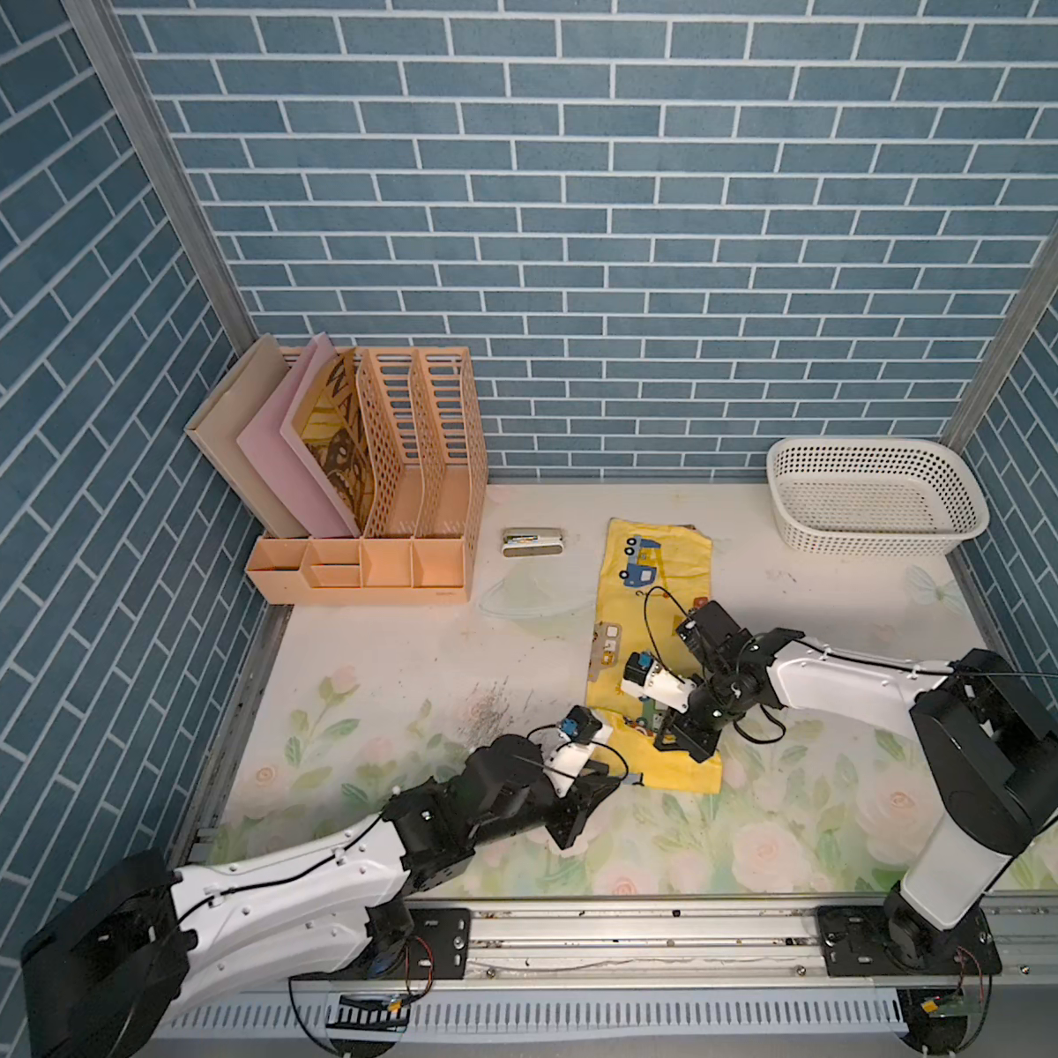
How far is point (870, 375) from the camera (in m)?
1.090
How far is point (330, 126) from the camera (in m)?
0.805
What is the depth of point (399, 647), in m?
1.020
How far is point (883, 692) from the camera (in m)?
0.543
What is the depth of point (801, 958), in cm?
74.4
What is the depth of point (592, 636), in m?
1.016
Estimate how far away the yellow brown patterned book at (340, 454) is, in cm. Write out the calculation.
Edges: (324, 379), (357, 528)
Real span: about 23.6 cm
Apparent span = sqrt((357 - 324)^2 + (528 - 379)^2) = 153 px
Focal length: about 650 px
Depth = focal length * real span / apparent span = 650 * 23.6 / 153 = 100.3 cm
